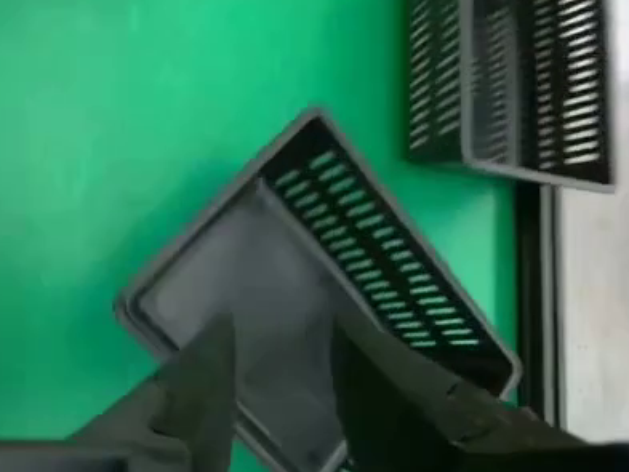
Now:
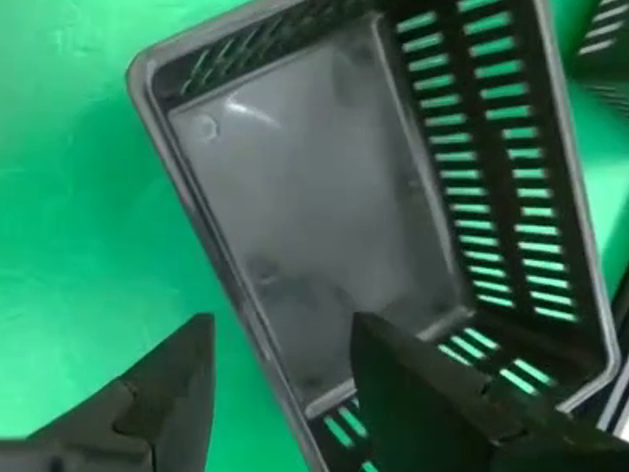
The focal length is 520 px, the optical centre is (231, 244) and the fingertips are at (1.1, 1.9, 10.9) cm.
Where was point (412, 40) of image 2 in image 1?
[289, 189]
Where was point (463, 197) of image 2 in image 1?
[368, 279]
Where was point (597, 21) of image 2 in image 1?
[413, 124]
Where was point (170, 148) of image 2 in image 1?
[146, 335]
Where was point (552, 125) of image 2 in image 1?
[400, 224]
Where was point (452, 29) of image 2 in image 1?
[311, 179]
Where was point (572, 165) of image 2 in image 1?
[423, 246]
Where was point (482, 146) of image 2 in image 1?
[364, 244]
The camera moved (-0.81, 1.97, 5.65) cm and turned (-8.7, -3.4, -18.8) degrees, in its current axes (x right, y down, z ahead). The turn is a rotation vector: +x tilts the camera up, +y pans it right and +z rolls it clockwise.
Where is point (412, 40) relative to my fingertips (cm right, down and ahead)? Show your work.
Match in image 1: (289, 189)
Lens distortion: small
Without the rotation = (289, 189) rotated by (8.7, 3.4, 18.8) degrees = (350, 136)
Shift in y = 136 - 40 = 96 px
Pixels from centre = 136 - 244 = -108 px
Depth = (focal length * move down - pixels from centre * move ahead) / shift = (520 * 1.97 - (-108) * 5.65) / 96 = (1024.4 - (-610.2)) / 96 = 1634.6 / 96 = 17.0 cm
Right of the camera = (x - centre x) * depth / focal length = (412 - 231) * 17.0 / 520 = 5.9 cm
Down from the camera = (y - centre y) * depth / focal length = (40 - 244) * 17.0 / 520 = -6.7 cm
Offset = (right, down, depth) - fingertips = (5.9, -6.7, 17.0) - (1.1, 1.9, 10.9) = (4.8, -8.6, 6.1) cm
Between the fingers? no
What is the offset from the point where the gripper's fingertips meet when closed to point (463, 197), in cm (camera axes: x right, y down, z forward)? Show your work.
Match in image 1: (368, 279)
Lens distortion: small
Without the rotation = (368, 279) rotated by (8.7, 3.4, 18.8) degrees = (394, 249)
Shift in x = 394 - 463 = -69 px
Pixels from centre = 394 - 231 = 163 px
Depth = (focal length * move right - pixels from centre * move ahead) / shift = (520 * (-0.81) - 163 * 5.65) / (-69) = (-421.2 - 920.95) / (-69) = -1342.15 / (-69) = 19.5 cm
Right of the camera = (x - centre x) * depth / focal length = (463 - 231) * 19.5 / 520 = 8.7 cm
Down from the camera = (y - centre y) * depth / focal length = (197 - 244) * 19.5 / 520 = -1.8 cm
Offset = (right, down, depth) - fingertips = (8.7, -1.8, 19.5) - (1.1, 1.9, 10.9) = (7.6, -3.7, 8.6) cm
Between the fingers? no
